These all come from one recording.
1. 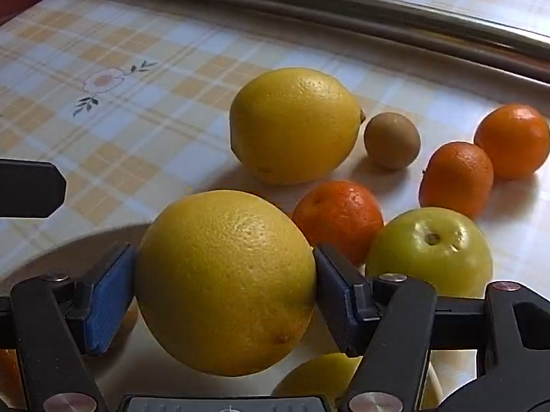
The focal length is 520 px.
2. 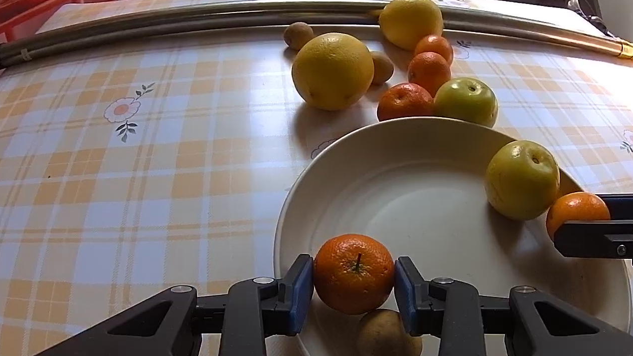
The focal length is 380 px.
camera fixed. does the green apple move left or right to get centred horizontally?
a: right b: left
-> b
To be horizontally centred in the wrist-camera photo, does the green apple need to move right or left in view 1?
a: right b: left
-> b
